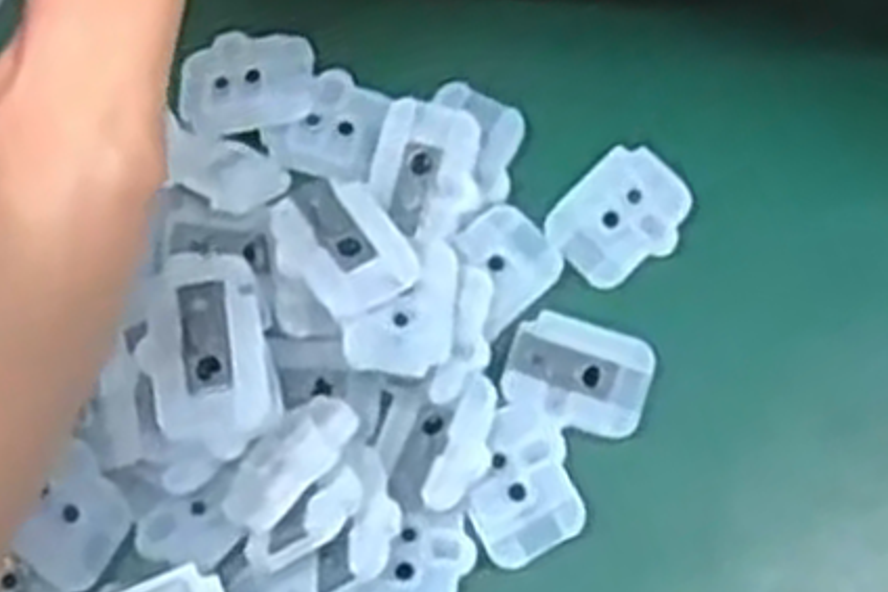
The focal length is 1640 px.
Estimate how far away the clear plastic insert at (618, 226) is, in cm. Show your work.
Edges: (572, 267), (672, 169)
Actual size ≈ 2.2 cm
Size in the image = √((672 − 572)² + (267 − 169)²) = 140 px
Distance = focal length × actual size / size in the image = 1640 × 2.2 / 140 = 25.8 cm
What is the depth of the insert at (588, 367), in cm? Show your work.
Edges: (507, 354), (647, 398)
Actual size ≈ 2.2 cm
Size in the image = √((647 − 507)² + (398 − 354)²) = 147 px
Distance = focal length × actual size / size in the image = 1640 × 2.2 / 147 = 24.5 cm
